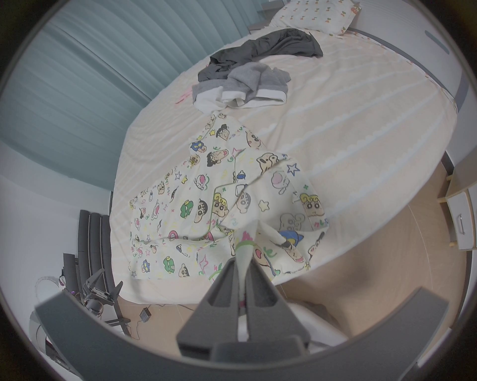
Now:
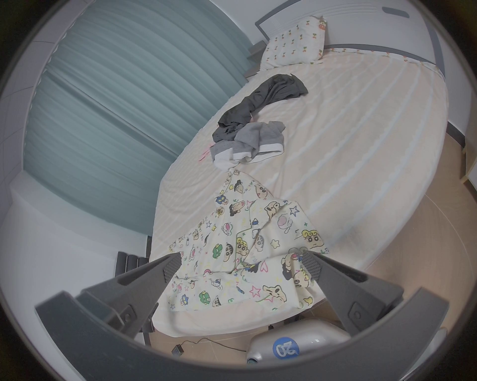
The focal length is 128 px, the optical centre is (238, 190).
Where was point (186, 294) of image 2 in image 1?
[147, 260]
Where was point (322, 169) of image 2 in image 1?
[330, 131]
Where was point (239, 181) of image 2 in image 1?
[225, 125]
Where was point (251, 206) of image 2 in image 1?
[237, 155]
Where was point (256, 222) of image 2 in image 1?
[243, 175]
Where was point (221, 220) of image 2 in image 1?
[195, 171]
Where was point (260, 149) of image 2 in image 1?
[258, 94]
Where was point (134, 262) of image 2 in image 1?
[97, 221]
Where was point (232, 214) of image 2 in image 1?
[209, 164]
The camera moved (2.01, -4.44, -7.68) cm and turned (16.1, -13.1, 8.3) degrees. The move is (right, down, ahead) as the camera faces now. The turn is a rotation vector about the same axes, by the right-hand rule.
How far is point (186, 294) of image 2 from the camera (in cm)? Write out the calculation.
Same point in image 1: (147, 260)
Lens distortion: too large to triangulate
Depth by eye ≈ 35.7 cm
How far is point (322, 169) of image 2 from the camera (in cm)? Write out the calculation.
Same point in image 1: (330, 131)
Lens distortion: too large to triangulate
Depth by eye ≈ 28.1 cm
